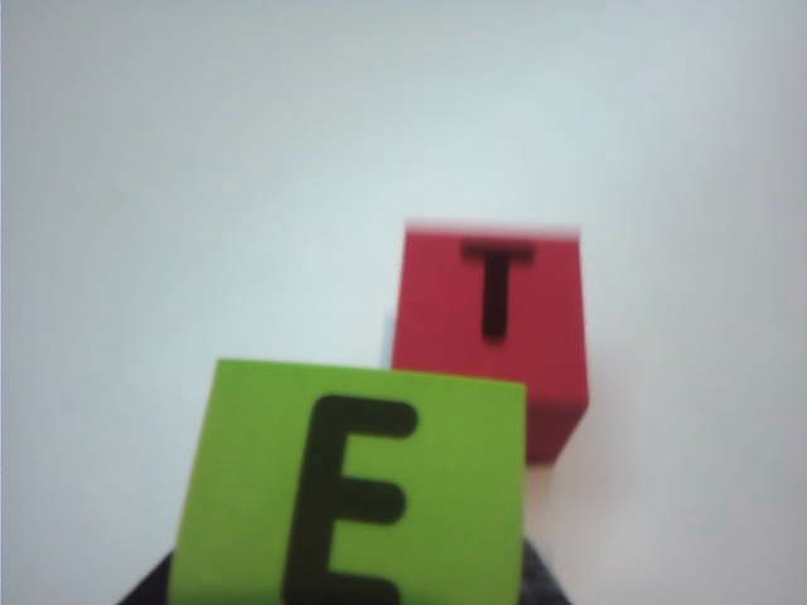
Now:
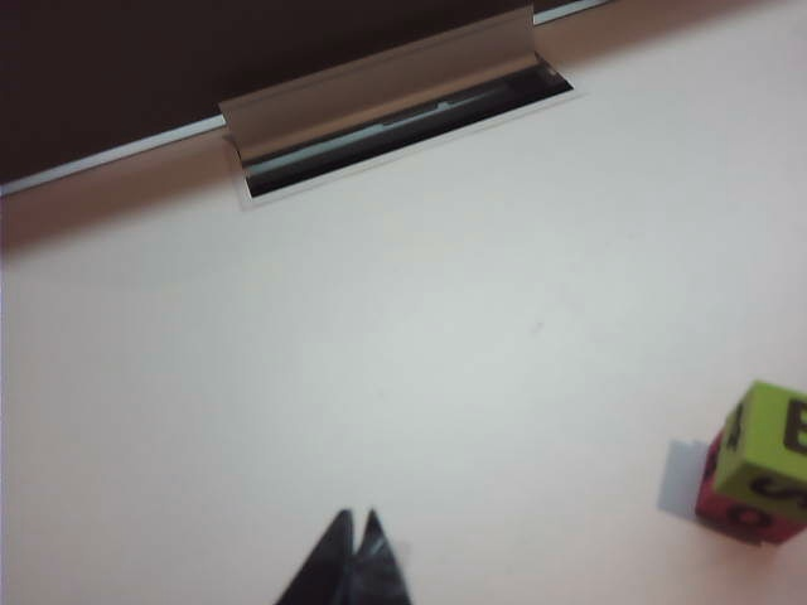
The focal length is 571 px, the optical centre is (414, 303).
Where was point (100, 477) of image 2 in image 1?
out of view
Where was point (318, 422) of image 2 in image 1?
out of view
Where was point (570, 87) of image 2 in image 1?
out of view
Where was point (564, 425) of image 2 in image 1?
[177, 363]
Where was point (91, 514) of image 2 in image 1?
out of view
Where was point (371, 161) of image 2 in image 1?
out of view
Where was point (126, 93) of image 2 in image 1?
out of view
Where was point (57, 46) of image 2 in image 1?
out of view
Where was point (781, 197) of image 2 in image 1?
out of view
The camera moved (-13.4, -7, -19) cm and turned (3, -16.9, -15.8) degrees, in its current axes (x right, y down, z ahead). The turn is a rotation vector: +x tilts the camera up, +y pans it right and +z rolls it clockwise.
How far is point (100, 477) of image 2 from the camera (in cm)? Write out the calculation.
In image 1: out of view, so can't triangulate
Depth ~ 43.3 cm
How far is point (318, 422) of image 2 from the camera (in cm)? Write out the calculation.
In image 1: out of view, so can't triangulate
Depth ~ 43.8 cm
